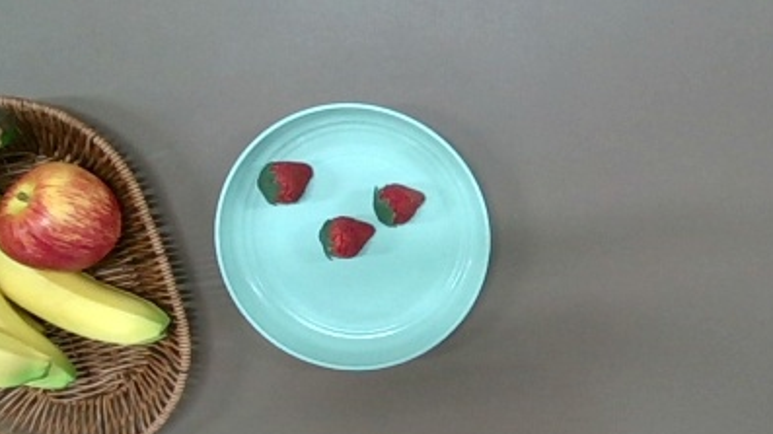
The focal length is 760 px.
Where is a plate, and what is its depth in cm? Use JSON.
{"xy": [374, 310], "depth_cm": 57.6}
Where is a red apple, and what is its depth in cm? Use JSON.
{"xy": [59, 215], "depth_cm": 48.8}
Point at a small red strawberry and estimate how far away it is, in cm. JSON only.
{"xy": [398, 203], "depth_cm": 54.6}
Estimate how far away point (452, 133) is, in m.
0.553
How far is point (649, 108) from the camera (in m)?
0.550
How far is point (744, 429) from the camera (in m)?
0.601
